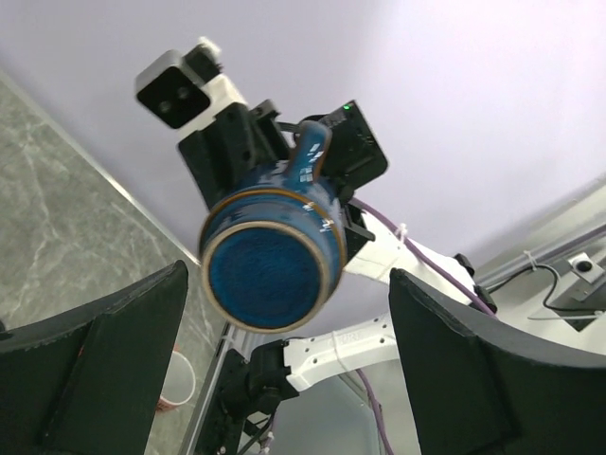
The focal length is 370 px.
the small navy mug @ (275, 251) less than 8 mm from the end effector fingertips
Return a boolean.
False
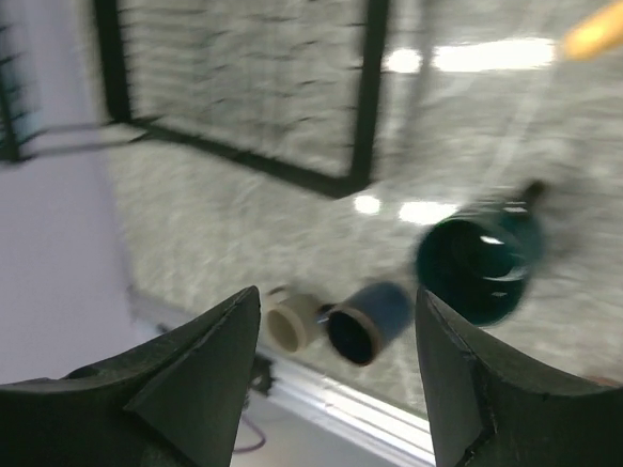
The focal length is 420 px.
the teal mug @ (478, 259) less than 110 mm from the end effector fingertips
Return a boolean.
False
